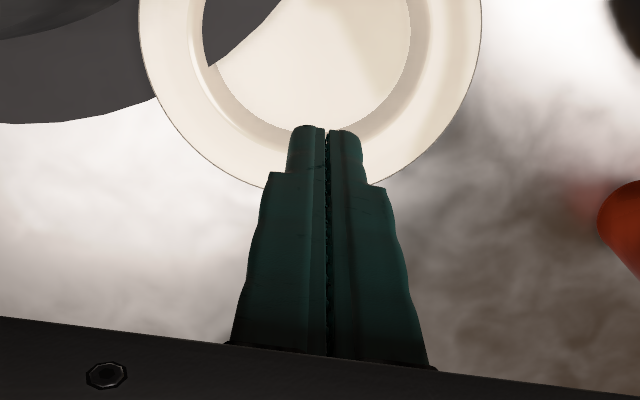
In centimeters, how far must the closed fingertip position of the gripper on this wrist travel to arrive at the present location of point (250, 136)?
24.8

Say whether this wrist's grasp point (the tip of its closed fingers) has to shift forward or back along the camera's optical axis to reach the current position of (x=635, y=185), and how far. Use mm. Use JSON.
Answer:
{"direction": "forward", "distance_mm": 266}

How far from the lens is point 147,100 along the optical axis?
17.38 inches

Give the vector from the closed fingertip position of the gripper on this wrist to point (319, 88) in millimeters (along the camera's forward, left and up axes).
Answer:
(234, 1, 70)

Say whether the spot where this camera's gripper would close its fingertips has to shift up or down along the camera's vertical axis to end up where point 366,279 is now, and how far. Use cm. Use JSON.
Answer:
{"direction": "down", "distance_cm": 3.0}

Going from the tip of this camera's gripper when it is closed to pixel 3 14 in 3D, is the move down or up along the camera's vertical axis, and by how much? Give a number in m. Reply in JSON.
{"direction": "up", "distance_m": 0.058}

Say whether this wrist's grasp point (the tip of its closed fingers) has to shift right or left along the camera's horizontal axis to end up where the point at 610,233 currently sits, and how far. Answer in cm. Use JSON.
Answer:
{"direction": "right", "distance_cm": 23.3}

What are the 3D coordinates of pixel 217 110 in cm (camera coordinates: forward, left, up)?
(43.8, 7.7, 6.7)

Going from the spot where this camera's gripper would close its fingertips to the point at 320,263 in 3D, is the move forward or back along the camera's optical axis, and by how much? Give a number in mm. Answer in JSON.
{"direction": "back", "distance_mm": 86}

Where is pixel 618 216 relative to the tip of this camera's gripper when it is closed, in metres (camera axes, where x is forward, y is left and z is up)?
(0.256, -0.235, -0.027)

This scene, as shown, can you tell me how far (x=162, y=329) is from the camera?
1.795ft

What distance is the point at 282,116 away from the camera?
0.45m

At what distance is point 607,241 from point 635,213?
4.1cm

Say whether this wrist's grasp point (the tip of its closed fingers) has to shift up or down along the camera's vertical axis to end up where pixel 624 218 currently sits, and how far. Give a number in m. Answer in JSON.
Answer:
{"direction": "down", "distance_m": 0.029}

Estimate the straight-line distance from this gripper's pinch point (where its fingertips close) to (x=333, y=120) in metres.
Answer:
0.25

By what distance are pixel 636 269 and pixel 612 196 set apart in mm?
72

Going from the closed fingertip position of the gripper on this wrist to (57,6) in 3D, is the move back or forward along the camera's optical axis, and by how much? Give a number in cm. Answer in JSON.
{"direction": "forward", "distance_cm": 6.3}

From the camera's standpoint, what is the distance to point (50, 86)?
0.44 m

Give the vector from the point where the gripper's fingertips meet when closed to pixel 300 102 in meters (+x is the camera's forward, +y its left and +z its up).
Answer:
(0.239, 0.016, 0.060)

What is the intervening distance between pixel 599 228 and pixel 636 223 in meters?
0.05
